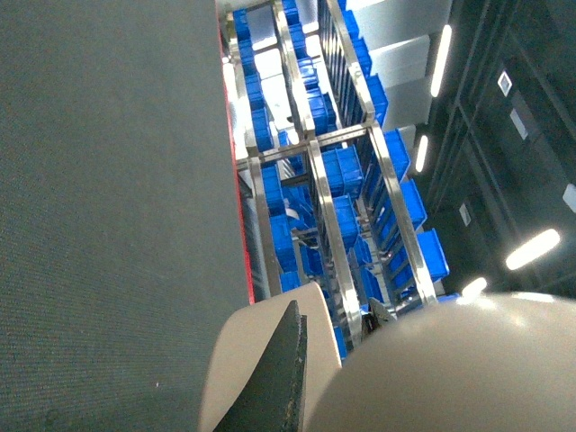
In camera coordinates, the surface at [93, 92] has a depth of 332 millimeters.
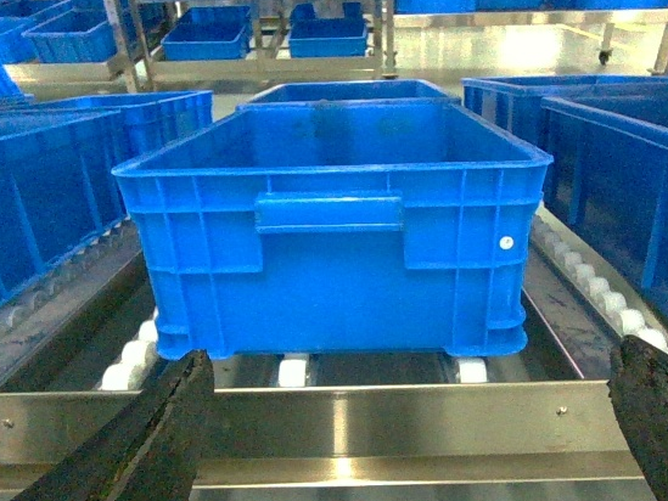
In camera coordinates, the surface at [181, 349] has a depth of 408 millimeters.
